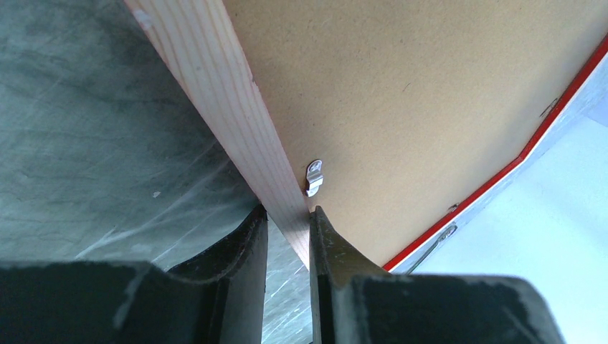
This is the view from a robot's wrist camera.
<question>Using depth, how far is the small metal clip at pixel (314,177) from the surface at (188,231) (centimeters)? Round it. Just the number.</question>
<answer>6</answer>
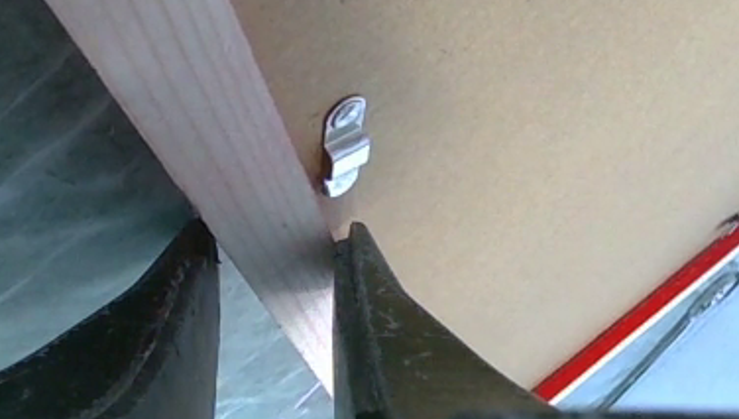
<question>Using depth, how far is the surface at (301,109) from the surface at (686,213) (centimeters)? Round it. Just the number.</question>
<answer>25</answer>
